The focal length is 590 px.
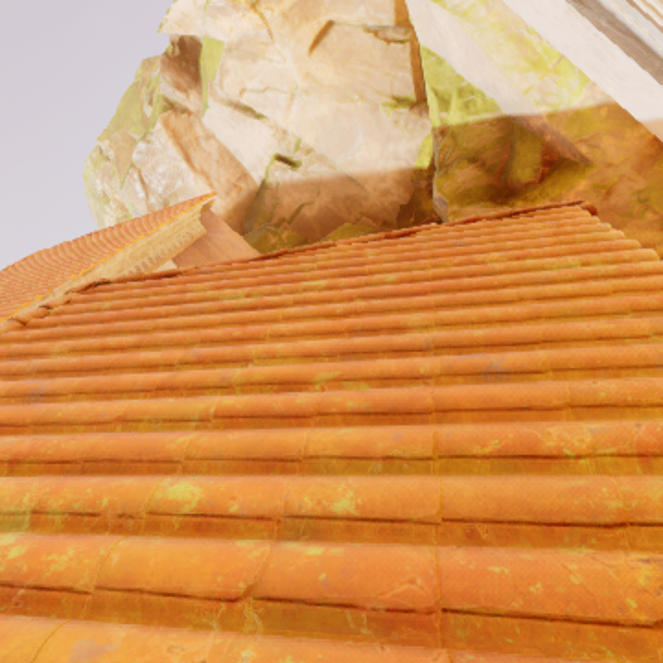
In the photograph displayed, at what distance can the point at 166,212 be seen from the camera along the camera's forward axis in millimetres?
13285

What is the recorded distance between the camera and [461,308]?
2881 mm

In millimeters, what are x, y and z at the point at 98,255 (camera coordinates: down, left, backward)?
(-1473, 4450, -10682)

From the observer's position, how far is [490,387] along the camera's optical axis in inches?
78.3

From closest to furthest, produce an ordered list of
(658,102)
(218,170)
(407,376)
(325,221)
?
(407,376)
(658,102)
(325,221)
(218,170)

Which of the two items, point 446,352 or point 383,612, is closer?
point 383,612

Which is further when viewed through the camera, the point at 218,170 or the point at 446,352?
the point at 218,170

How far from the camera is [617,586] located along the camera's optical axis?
119cm

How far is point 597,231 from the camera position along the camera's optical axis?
3.94m

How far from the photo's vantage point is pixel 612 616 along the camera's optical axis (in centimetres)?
115

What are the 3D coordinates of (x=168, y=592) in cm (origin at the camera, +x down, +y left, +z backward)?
(56, 36, -131)

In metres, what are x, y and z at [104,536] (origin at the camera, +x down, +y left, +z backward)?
(0.51, 0.58, -1.50)

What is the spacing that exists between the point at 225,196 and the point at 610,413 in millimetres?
20963

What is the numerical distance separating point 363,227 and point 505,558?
55.4ft

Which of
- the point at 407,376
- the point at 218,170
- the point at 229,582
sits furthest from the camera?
the point at 218,170

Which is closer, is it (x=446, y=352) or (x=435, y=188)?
(x=446, y=352)

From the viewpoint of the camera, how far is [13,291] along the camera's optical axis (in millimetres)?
9827

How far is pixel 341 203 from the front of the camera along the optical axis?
1795 centimetres

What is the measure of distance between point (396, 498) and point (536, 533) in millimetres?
310

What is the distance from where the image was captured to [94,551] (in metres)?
1.42

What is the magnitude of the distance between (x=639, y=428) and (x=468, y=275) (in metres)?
1.79

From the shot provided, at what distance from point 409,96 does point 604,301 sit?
13902mm

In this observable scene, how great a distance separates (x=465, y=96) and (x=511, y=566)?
12.2 metres
